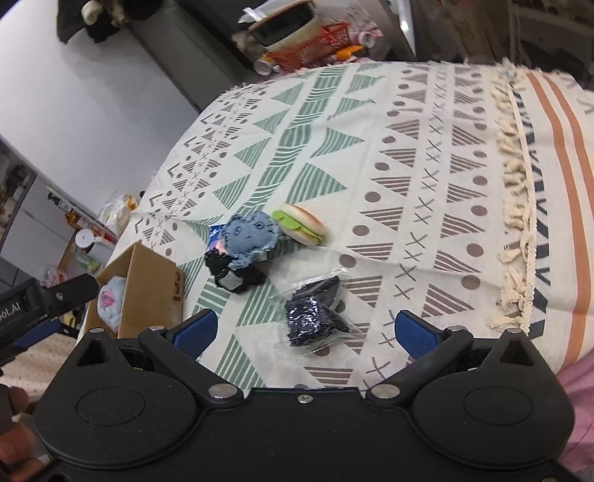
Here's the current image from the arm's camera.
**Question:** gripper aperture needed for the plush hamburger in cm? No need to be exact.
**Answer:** 3 centimetres, roughly.

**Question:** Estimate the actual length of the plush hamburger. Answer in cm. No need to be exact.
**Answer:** Best guess, 6 centimetres.

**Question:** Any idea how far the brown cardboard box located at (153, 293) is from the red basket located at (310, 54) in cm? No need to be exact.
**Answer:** Approximately 58 centimetres.

